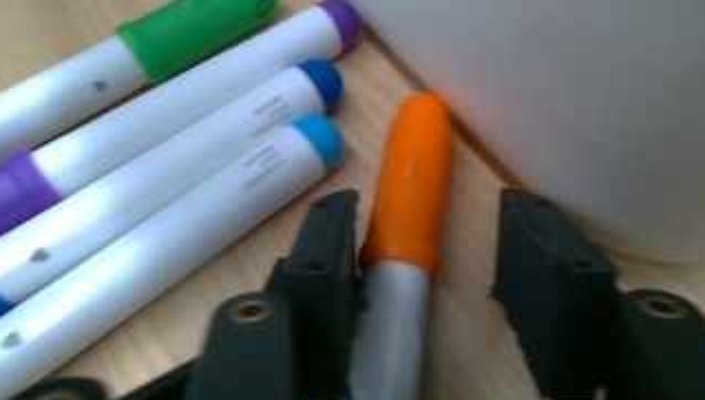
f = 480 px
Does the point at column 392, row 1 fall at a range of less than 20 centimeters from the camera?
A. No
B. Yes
B
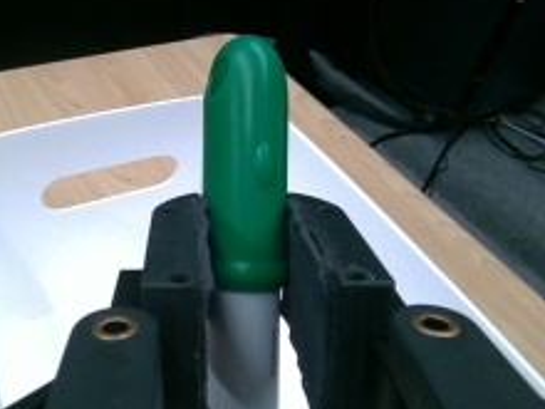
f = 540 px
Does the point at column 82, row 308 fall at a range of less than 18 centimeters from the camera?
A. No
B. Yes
A
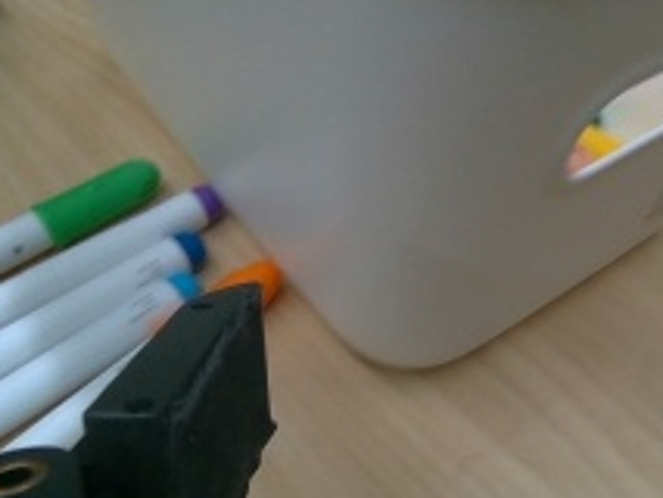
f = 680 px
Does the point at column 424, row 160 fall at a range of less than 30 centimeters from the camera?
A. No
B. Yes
B
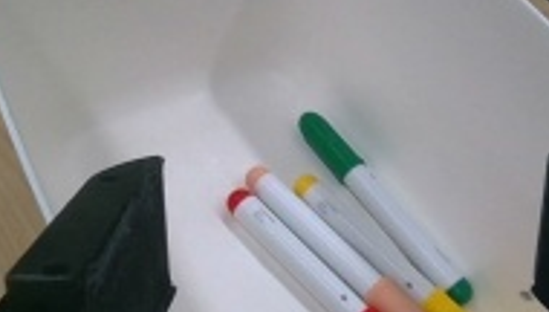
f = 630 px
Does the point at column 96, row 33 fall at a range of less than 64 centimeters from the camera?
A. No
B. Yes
B
